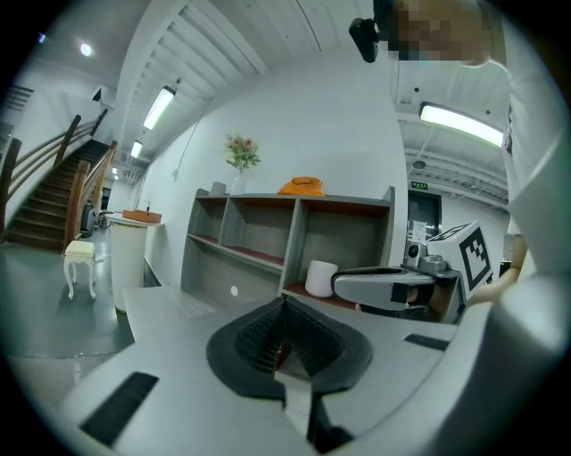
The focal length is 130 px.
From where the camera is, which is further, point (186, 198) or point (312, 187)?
point (186, 198)

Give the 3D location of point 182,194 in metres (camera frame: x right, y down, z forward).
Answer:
(-0.997, -0.332, 1.090)

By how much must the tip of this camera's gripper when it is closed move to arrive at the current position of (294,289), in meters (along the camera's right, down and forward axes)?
(0.019, 0.136, 0.291)

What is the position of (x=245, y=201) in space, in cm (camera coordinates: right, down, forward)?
(-17.3, -11.8, 56.0)

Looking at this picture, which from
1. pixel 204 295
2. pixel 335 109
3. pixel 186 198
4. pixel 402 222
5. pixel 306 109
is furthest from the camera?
pixel 186 198

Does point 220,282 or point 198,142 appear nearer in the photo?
point 220,282

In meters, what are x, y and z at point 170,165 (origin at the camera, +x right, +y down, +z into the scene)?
(-1.654, -0.919, 1.477)

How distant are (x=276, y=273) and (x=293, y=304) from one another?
0.466 m

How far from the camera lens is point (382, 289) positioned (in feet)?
0.351

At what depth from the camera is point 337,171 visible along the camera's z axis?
47.7 centimetres

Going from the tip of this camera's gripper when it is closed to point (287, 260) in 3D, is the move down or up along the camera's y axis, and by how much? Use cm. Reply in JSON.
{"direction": "down", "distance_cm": 3.8}

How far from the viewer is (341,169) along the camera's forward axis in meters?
0.472

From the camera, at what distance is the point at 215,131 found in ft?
3.330

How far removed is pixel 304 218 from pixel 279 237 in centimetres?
15.5

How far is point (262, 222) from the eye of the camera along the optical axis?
60.4 centimetres

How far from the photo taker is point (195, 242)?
71.1cm

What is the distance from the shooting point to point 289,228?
0.544 m

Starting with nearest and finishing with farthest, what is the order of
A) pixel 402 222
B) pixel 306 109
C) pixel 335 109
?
pixel 402 222
pixel 335 109
pixel 306 109

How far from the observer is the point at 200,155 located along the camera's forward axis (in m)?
1.056

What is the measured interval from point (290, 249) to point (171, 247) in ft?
4.289

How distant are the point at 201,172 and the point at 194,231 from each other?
1.976ft

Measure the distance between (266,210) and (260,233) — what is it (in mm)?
109

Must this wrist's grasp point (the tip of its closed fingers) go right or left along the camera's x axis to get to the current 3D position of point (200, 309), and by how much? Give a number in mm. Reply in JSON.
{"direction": "left", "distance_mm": 440}

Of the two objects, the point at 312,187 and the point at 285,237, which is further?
the point at 285,237

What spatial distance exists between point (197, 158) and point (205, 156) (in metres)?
0.168

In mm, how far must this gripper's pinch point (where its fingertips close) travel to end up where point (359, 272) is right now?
80

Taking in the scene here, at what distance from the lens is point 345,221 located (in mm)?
445
